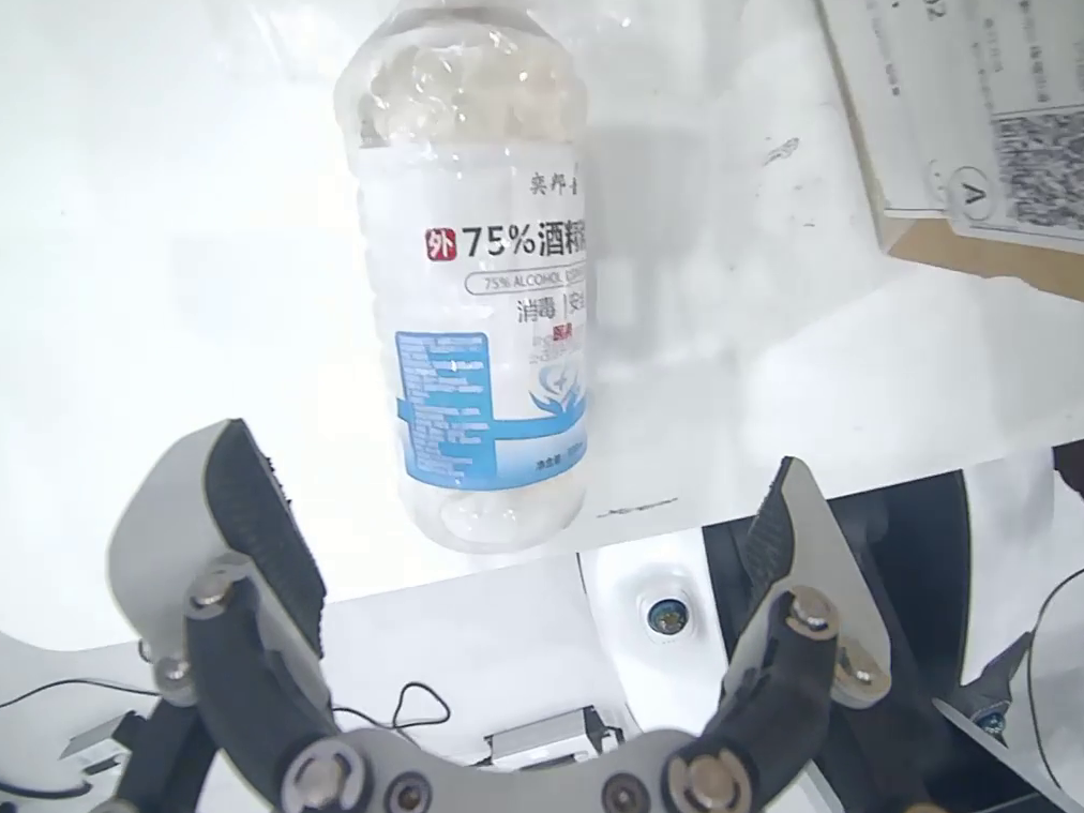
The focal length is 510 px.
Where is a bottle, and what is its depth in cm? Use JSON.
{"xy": [464, 135], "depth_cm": 11.6}
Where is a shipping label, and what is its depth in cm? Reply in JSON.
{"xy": [1042, 50], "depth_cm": 9.1}
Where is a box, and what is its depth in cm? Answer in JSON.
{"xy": [1053, 283], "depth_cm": 12.0}
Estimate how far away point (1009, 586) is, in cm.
61.4
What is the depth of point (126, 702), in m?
1.143
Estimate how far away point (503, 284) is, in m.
0.125
